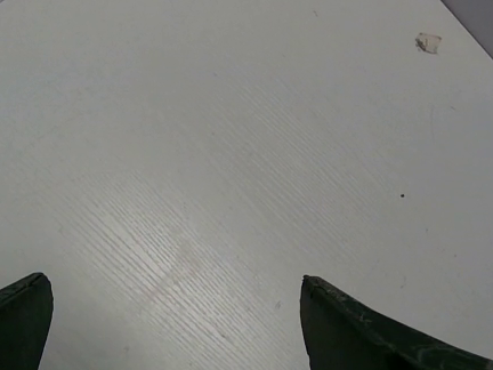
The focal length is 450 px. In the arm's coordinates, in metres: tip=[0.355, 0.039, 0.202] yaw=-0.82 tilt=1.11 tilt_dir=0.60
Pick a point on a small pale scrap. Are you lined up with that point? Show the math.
Small pale scrap: pixel (428, 42)
Spot straight below the gripper: (108, 306)
Gap right in the image: about 0.298 m
Gap up in the image: about 0.259 m
Image right, in the arm's axes = (cos(yaw), sin(yaw)) = (cos(-0.82), sin(-0.82)) = (0.682, -0.731)
Image up, in the arm's axes = (-sin(yaw), cos(yaw)) = (0.731, 0.682)
Move = gap right * image right + gap up * image up = 0.298 * (0.682, -0.731) + 0.259 * (0.731, 0.682) = (0.393, -0.041) m
New position = tip + move = (0.355, 0.039) + (0.393, -0.041) = (0.748, -0.002) m
Length of the move = sqrt(0.393^2 + (-0.041)^2) = 0.395 m
Lined up (within 0.02 m)? 0.395 >= 0.02, so no
